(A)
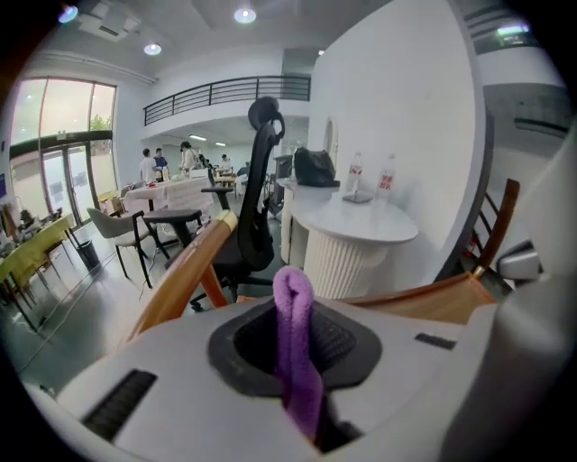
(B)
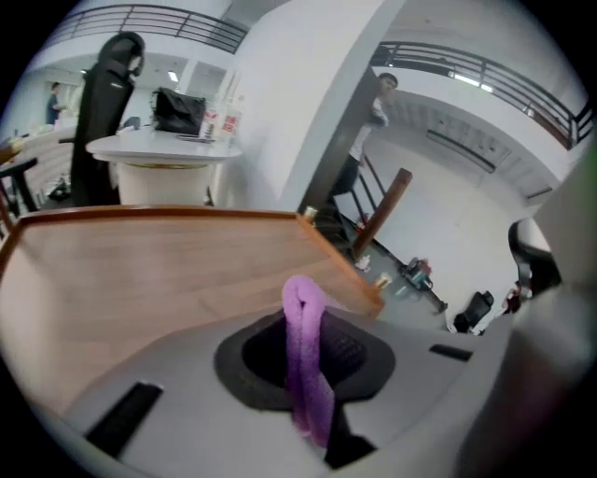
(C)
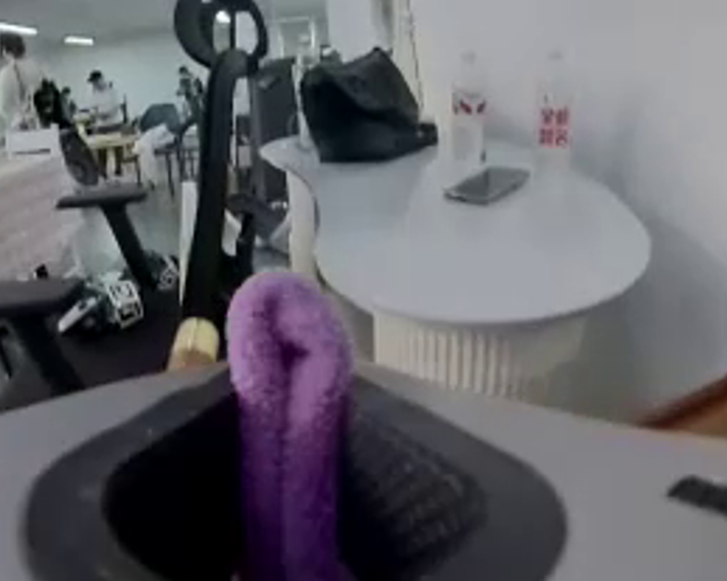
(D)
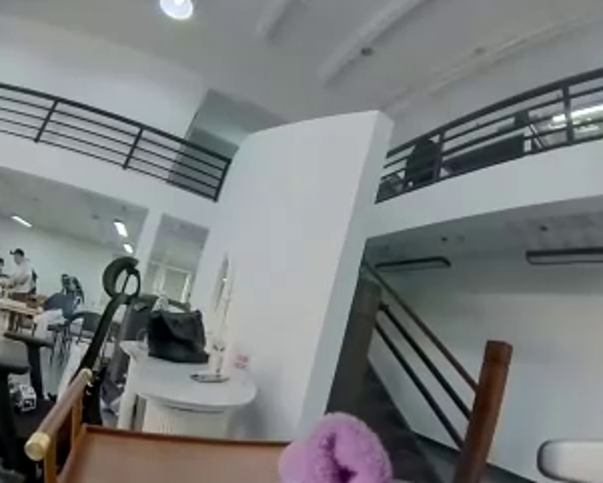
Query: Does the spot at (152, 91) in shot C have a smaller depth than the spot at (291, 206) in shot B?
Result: no
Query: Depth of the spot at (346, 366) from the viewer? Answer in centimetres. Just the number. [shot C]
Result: 10.0
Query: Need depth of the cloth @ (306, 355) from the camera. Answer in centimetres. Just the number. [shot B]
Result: 8.7
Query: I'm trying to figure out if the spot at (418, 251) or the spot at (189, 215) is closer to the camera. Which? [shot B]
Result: spot at (189, 215)
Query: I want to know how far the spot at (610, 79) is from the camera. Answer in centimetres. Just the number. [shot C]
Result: 68.1
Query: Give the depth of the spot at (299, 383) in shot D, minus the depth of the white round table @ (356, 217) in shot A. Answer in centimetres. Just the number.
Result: 67.0
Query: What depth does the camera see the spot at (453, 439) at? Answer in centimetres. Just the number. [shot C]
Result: 8.1
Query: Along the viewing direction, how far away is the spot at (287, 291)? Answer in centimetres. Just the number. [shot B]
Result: 9.2
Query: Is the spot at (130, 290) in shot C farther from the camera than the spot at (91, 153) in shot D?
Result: no
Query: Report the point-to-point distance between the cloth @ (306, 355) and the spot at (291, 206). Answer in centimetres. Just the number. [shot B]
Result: 51.2
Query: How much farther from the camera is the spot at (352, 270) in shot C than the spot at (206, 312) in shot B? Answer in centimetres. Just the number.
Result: 32.5
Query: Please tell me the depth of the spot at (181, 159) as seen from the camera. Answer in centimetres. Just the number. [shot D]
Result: 512.4
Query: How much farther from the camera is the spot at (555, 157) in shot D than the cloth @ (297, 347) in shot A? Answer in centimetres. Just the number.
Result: 179.2
